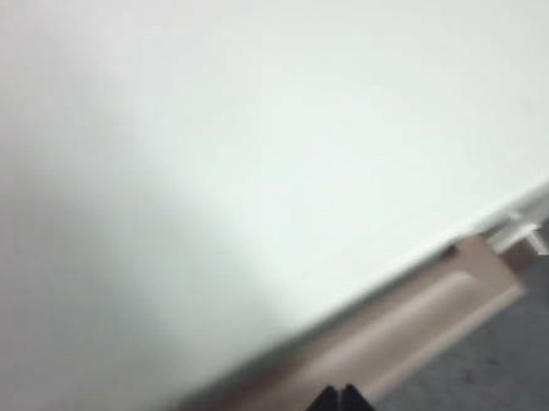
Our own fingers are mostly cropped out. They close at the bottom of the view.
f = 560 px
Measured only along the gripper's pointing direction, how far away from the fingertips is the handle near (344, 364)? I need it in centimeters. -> 4.2 centimeters
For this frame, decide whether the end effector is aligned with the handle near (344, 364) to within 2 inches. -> Yes
